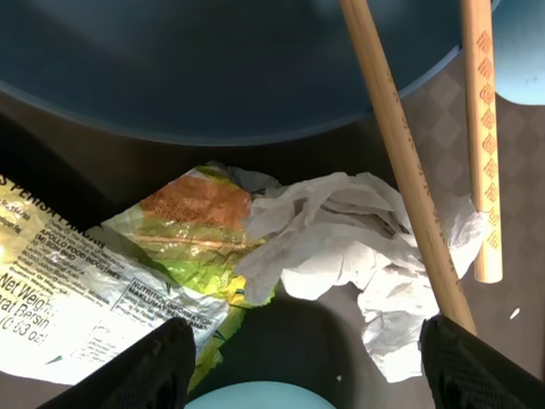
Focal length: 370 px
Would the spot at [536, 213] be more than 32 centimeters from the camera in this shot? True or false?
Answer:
False
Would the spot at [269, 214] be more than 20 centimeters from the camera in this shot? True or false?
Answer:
False
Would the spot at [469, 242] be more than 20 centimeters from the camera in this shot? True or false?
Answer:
False
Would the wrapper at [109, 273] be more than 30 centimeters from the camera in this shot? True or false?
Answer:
False
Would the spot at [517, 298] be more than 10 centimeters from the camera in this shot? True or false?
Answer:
True
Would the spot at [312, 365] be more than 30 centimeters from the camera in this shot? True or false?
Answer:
False
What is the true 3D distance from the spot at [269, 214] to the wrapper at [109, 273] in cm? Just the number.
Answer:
5.9
